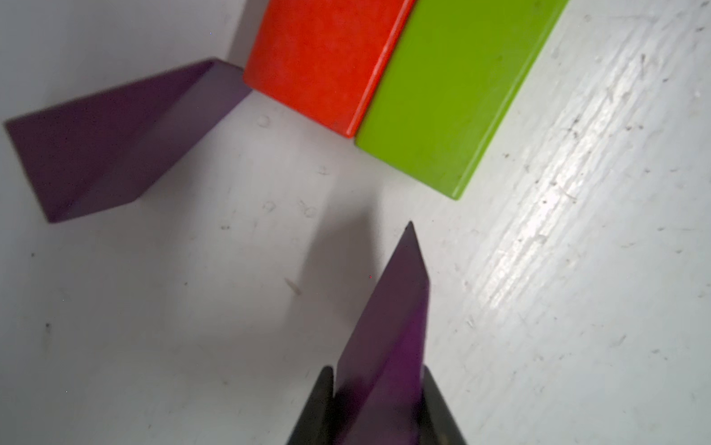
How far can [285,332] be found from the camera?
0.123 meters

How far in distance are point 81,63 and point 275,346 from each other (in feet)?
0.374

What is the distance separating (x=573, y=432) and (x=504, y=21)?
5.76 inches

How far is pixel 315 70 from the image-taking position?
68 mm

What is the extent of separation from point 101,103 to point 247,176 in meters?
0.041

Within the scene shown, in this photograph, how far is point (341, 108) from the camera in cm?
7.0

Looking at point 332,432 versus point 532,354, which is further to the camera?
point 532,354

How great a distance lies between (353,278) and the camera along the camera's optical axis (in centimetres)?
11.4

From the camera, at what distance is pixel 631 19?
8.2cm

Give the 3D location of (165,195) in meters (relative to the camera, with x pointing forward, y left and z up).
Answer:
(0.113, 0.068, 0.010)

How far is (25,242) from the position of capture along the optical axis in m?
0.124

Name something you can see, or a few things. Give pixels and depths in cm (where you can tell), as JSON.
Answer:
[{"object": "green brick", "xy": [470, 68], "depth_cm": 6.4}, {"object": "purple wedge", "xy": [392, 316]}, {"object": "red brick", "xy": [336, 36], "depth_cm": 6.6}]

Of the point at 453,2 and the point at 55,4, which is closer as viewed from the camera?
the point at 453,2

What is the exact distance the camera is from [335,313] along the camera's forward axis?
4.67 inches

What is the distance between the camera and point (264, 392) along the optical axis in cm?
13.2

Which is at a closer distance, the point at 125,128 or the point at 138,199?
the point at 125,128

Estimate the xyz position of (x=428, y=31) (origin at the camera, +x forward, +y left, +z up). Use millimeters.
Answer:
(63, -16, 39)

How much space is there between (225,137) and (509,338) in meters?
0.123
